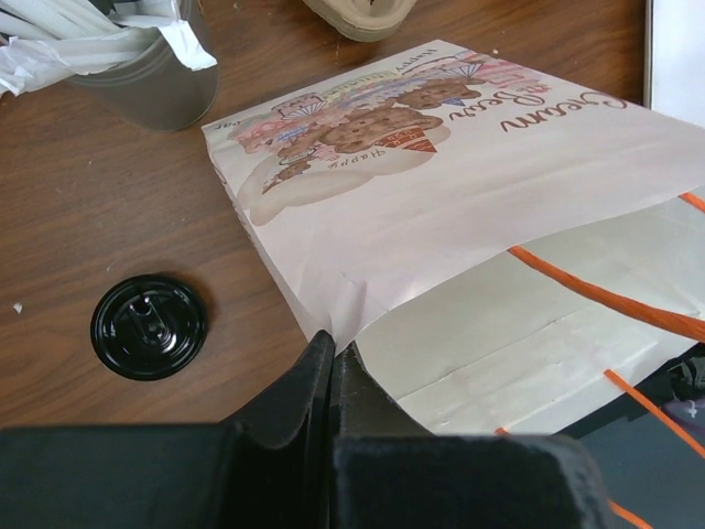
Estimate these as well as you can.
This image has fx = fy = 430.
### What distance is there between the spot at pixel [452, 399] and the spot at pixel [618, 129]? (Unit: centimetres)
14.8 cm

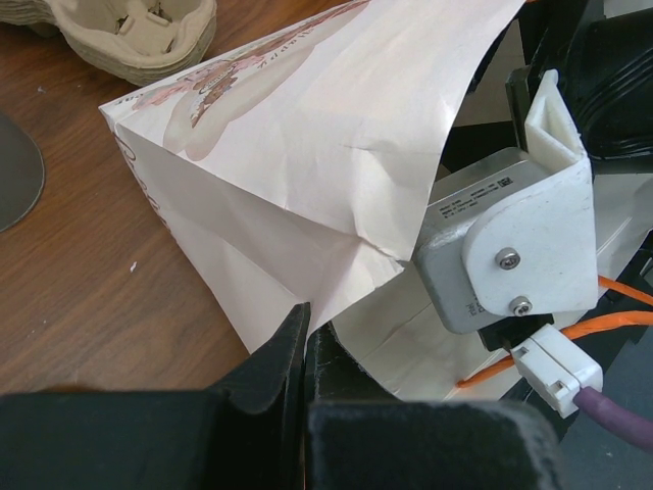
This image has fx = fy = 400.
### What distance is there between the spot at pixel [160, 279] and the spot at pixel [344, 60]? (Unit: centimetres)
26.1 cm

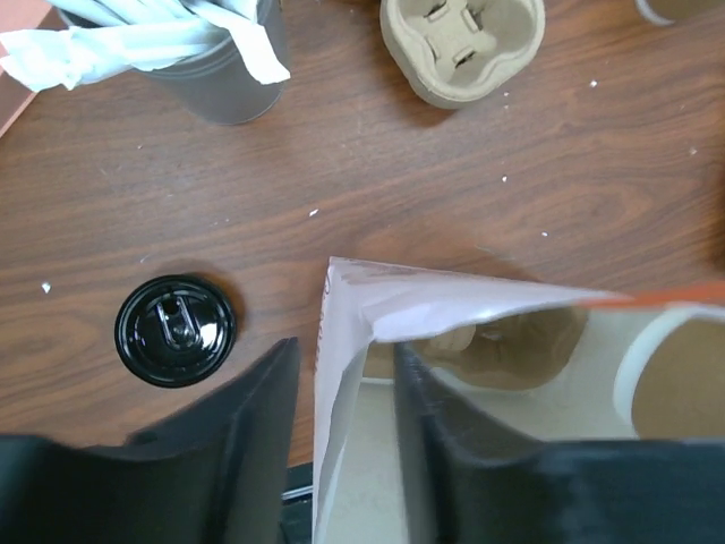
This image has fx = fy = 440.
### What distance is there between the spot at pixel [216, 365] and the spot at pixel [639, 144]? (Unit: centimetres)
42.8 cm

